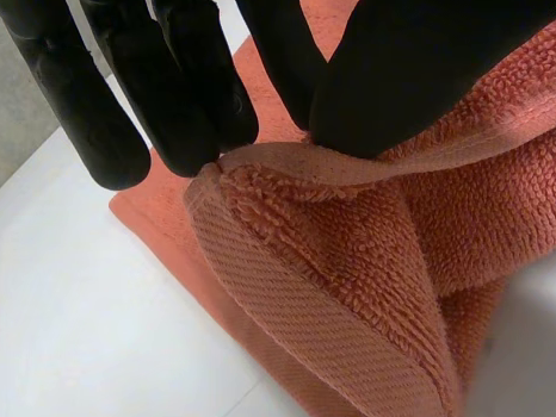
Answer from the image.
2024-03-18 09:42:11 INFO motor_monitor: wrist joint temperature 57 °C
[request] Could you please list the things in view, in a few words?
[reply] Black gripper fingers, orange-red towel, white surface
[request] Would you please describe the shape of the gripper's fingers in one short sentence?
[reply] The fingers are long and narrow with rounded tips.
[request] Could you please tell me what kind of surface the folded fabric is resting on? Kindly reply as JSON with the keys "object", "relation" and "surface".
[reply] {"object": "folded fabric", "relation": "on", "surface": "smooth white surface"}
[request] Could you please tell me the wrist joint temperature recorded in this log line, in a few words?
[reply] 57 °C
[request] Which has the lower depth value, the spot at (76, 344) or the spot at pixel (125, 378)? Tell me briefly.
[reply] Pretty sure it's the spot at pixel (125, 378).
